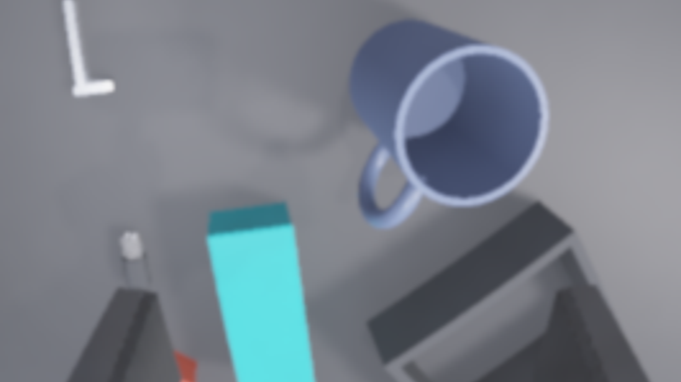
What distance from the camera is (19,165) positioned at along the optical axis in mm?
330

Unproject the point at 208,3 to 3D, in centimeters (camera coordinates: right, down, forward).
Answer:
(-7.6, -10.5, 31.6)

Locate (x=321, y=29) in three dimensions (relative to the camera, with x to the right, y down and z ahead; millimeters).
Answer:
(-11, -94, 334)

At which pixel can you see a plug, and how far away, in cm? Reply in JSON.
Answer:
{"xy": [134, 262], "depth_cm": 35.6}

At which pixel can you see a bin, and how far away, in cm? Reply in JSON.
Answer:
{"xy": [490, 342], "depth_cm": 45.0}

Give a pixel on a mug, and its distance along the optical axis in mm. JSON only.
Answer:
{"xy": [449, 119], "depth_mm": 365}

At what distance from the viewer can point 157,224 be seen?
14.27 inches

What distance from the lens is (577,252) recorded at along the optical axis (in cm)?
36.9

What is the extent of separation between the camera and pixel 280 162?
0.362 metres

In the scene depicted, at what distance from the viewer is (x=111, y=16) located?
308mm

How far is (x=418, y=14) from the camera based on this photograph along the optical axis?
341mm

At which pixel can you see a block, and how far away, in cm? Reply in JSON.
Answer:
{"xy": [262, 298], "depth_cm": 35.5}

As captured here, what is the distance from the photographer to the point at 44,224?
0.348 m

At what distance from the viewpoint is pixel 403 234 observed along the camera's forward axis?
39.8cm

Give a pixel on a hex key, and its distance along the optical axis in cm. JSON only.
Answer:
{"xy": [78, 55], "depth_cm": 30.5}
